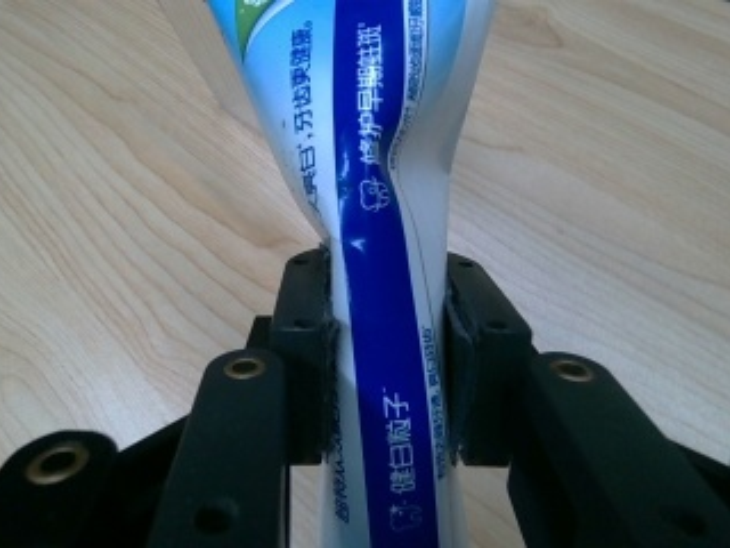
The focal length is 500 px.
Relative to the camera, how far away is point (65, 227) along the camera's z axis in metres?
0.232

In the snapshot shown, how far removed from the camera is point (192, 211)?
228 mm

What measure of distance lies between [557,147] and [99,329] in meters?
0.216

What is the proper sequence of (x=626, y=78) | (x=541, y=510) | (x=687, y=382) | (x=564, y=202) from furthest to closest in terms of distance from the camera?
(x=626, y=78)
(x=564, y=202)
(x=687, y=382)
(x=541, y=510)

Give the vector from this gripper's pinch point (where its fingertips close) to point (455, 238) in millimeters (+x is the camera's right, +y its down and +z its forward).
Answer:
(35, -21, 97)

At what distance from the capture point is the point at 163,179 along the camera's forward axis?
0.236 meters

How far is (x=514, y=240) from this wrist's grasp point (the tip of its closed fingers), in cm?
11.2

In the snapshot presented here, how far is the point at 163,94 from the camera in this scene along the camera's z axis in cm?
25.7

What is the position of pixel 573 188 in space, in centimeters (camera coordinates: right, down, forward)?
(8.8, -3.6, 21.3)

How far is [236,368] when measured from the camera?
0.072 meters

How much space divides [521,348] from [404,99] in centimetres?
4.2

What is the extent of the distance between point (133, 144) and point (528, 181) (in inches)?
7.55

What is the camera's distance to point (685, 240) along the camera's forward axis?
0.200m

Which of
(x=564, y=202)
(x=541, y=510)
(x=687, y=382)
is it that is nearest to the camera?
(x=541, y=510)

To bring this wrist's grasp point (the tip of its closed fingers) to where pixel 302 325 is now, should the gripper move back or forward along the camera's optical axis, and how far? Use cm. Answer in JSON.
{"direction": "back", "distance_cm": 3.5}

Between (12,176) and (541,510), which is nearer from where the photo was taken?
(541,510)

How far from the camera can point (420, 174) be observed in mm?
83

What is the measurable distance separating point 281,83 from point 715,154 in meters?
0.209

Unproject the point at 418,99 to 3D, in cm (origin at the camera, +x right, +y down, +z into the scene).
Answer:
(0.8, -2.8, 7.9)

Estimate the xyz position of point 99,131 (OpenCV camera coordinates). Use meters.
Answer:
(-0.140, -0.075, 0.252)

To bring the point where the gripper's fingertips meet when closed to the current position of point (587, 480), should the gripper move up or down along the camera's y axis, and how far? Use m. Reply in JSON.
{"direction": "down", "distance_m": 0.016}

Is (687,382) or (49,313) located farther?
(49,313)

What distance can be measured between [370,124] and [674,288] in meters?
0.167

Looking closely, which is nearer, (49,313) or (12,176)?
(49,313)

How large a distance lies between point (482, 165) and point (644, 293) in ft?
0.271

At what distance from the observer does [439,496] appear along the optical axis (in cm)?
8.1

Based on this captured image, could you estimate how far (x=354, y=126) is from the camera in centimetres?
7.7
